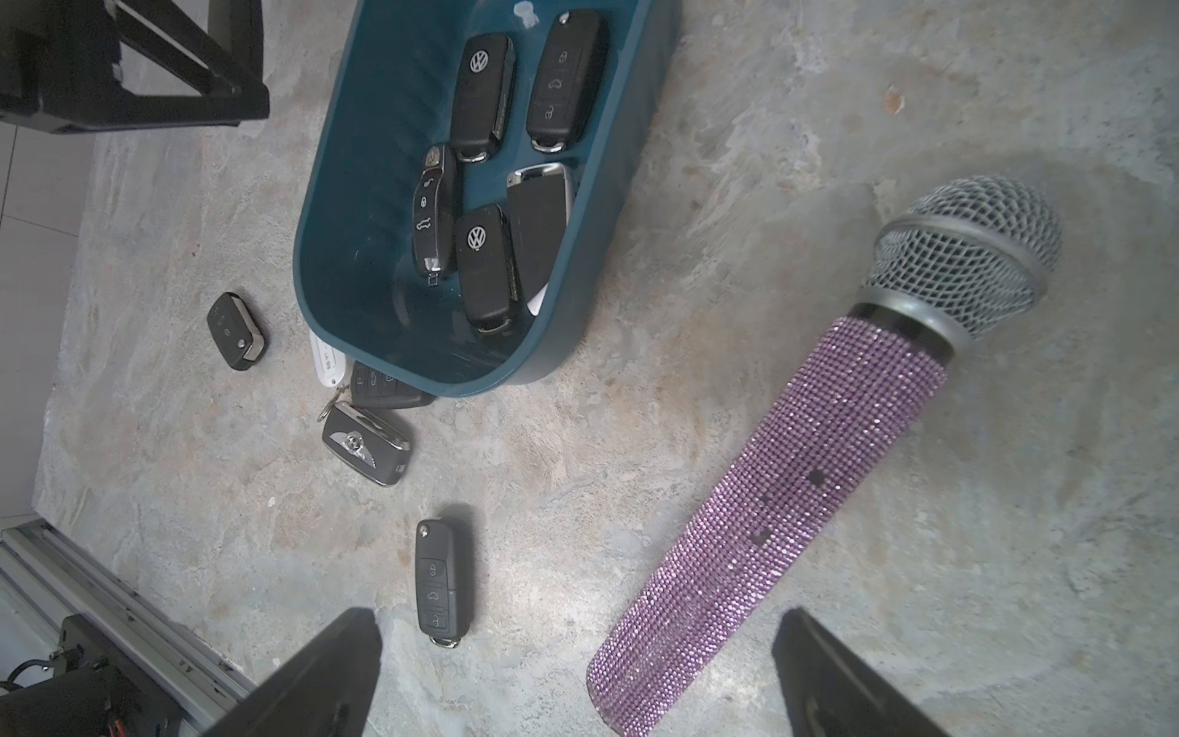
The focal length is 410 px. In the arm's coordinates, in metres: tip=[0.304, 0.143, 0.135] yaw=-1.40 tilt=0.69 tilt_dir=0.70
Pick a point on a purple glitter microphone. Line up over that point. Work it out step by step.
Purple glitter microphone: at (796, 473)
Going straight down, the gripper lands at: (670, 524)
Offset right in the image ≈ 0.054 m
Offset up in the image ≈ 0.028 m
Image right, in the arm's axes = (cos(yaw), sin(yaw)) = (cos(-1.40), sin(-1.40)) = (0.170, -0.985)
Image up, in the arm's axes = (-sin(yaw), cos(yaw)) = (0.985, 0.170)
Move = offset right × image right + offset up × image up = 0.054 × (0.170, -0.985) + 0.028 × (0.985, 0.170) = (0.037, -0.048) m
Goal = tip + move = (0.304, 0.143) + (0.037, -0.048) = (0.341, 0.095) m
Length of the move = √(0.037² + (-0.048)²) = 0.061 m
Lined up before the move (within 0.02 m)? 0.061 ≥ 0.02, so no
